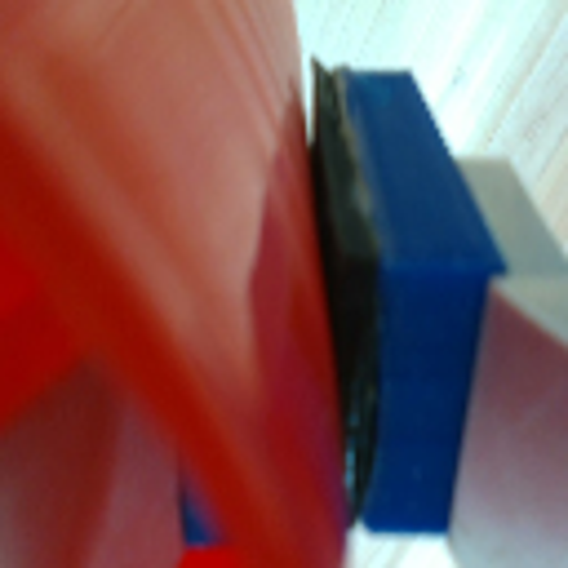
1. Give the depth of point x=348, y=37 relative to the camera.
263 millimetres
2. How far is point x=303, y=28 from me, looking through this camera?
260 millimetres
3. Depth estimate for point x=477, y=24, please.
262 millimetres
4. How far do you reckon point x=303, y=28 is from point x=468, y=99?
87 millimetres
5. Can you measure point x=472, y=46 to point x=477, y=24?
8 millimetres
